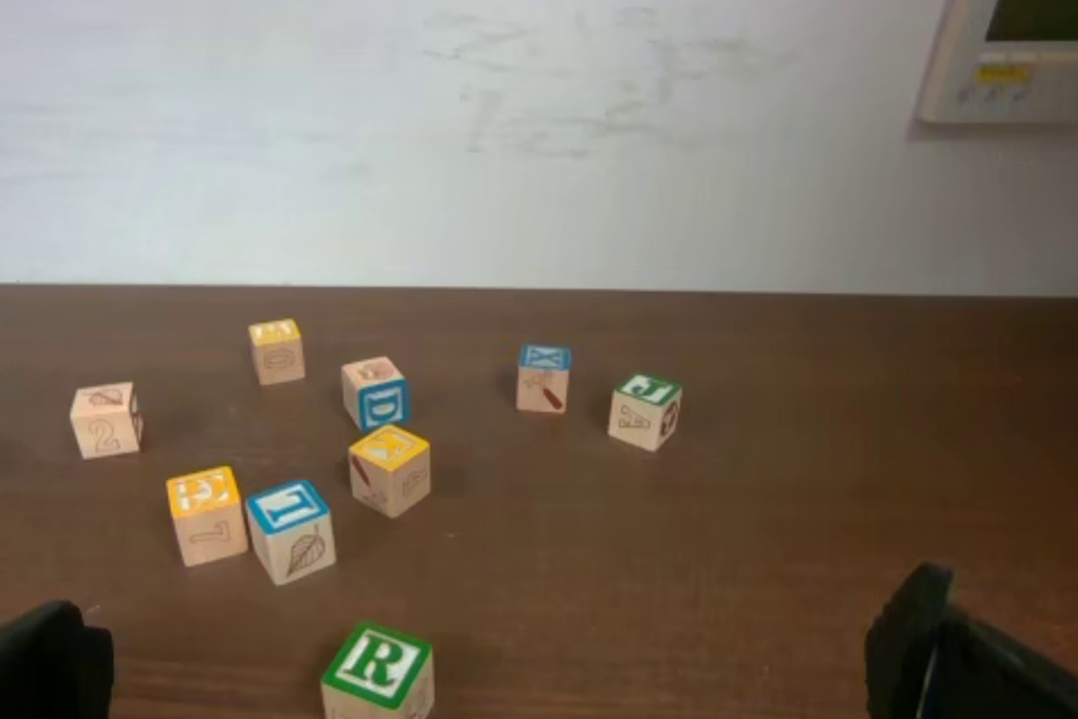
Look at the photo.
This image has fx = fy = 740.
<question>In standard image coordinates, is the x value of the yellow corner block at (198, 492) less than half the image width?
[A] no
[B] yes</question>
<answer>B</answer>
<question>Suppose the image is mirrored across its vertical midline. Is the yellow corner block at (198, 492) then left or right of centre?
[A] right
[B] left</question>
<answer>A</answer>
